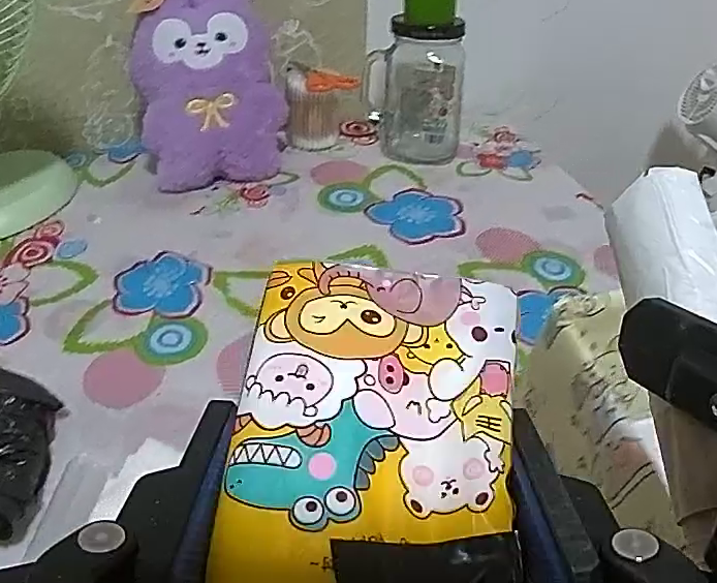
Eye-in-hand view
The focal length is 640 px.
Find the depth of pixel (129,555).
around 2.9 inches

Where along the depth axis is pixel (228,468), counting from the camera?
around 3.8 inches

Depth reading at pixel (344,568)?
around 3.4 inches

